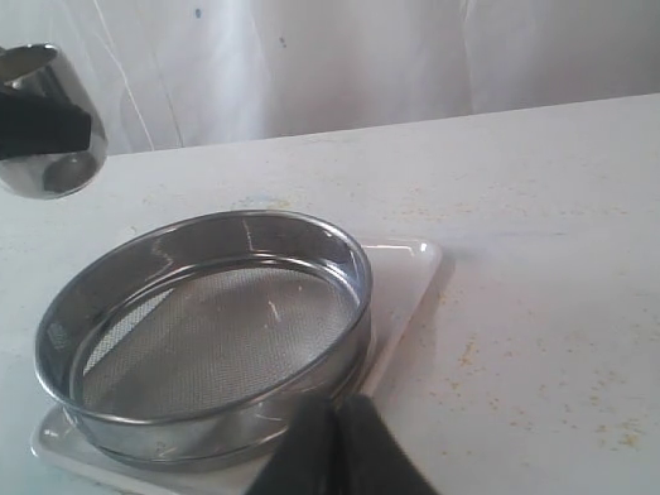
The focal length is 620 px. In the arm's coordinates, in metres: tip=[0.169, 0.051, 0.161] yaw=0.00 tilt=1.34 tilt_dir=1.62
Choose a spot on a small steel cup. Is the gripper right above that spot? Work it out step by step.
Small steel cup: at (51, 176)
Spot straight below the gripper: below the image
Gap right in the image ≈ -0.133 m
Gap up in the image ≈ 0.191 m
Image right, in the arm's axes = (cos(yaw), sin(yaw)) = (cos(0.00), sin(0.00)) = (1.000, 0.000)
Image up, in the arm's axes = (-sin(yaw), cos(yaw)) = (0.000, 1.000)
Move = gap right · image right + gap up · image up = -0.133 · (1.000, 0.000) + 0.191 · (0.000, 1.000) = (-0.133, 0.191) m
Target = tip + move = (0.169, 0.051) + (-0.133, 0.191) = (0.036, 0.242) m
Distance to move = √((-0.133)² + 0.191²) = 0.233 m
Lined up (within 0.02 m)? 0.233 ≥ 0.02, so no
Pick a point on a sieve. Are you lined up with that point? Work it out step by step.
Sieve: at (182, 350)
Spot straight below the gripper: below the image
Gap right in the image ≈ -0.129 m
Gap up in the image ≈ 0.244 m
Image right, in the arm's axes = (cos(yaw), sin(yaw)) = (cos(0.00), sin(0.00)) = (1.000, 0.000)
Image up, in the arm's axes = (-sin(yaw), cos(yaw)) = (0.000, 1.000)
Move = gap right · image right + gap up · image up = -0.129 · (1.000, 0.000) + 0.244 · (0.000, 1.000) = (-0.129, 0.244) m
Target = tip + move = (0.169, 0.051) + (-0.129, 0.244) = (0.040, 0.295) m
Distance to move = √((-0.129)² + 0.244²) = 0.276 m
Lined up (within 0.02 m)? 0.276 ≥ 0.02, so no
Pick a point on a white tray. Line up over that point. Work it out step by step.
White tray: at (404, 264)
Spot straight below the gripper: below the image
Gap right in the image ≈ 0.030 m
Gap up in the image ≈ 0.310 m
Image right, in the arm's axes = (cos(yaw), sin(yaw)) = (cos(0.00), sin(0.00)) = (1.000, 0.000)
Image up, in the arm's axes = (-sin(yaw), cos(yaw)) = (0.000, 1.000)
Move = gap right · image right + gap up · image up = 0.030 · (1.000, 0.000) + 0.310 · (0.000, 1.000) = (0.030, 0.310) m
Target = tip + move = (0.169, 0.051) + (0.030, 0.310) = (0.199, 0.361) m
Distance to move = √(0.030² + 0.310²) = 0.311 m
Lined up before the move (within 0.02 m)? 0.311 ≥ 0.02, so no
